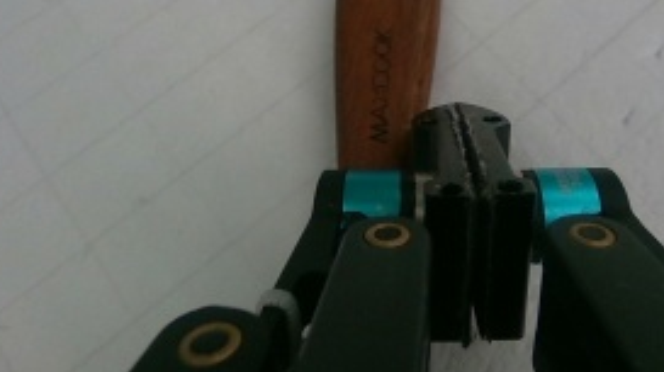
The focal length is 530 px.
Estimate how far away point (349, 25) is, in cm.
11.3
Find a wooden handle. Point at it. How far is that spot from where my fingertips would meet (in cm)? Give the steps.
Where the fingertips would meet: pixel (443, 161), depth ~ 11.2 cm
Wooden handle: pixel (387, 42), depth ~ 11.1 cm
Ahead = object depth - fingertip depth = 11.1 - 11.2 = -0.1 cm
Right of the fingertips ~ -1.2 cm
Down from the fingertips ~ -2.5 cm
Straight-line distance = sqrt(ahead**2 + right**2 + down**2) = sqrt((-0.1)**2 + (-1.2)**2 + (-2.5)**2) = 2.8 cm
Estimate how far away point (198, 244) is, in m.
0.11
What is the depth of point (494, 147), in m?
0.08
